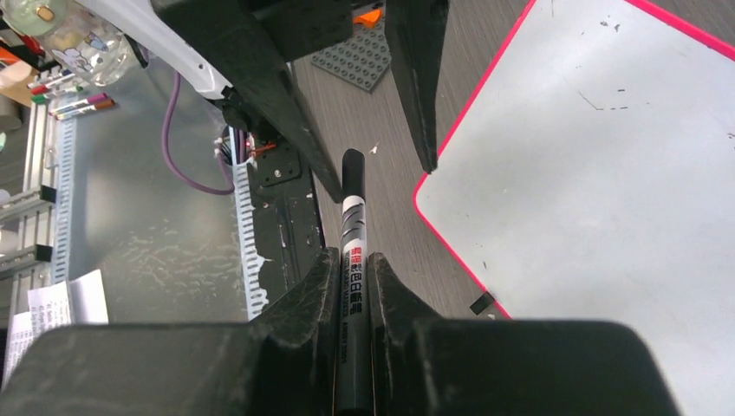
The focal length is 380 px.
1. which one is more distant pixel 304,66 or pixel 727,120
pixel 304,66
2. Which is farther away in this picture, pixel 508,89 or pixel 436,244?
pixel 436,244
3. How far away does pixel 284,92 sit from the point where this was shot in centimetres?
14.5
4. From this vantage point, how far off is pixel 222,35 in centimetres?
11.9
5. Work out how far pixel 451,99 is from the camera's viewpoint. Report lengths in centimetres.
54.5
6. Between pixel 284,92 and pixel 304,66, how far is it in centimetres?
53.5
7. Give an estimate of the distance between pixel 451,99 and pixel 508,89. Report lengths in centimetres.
19.6
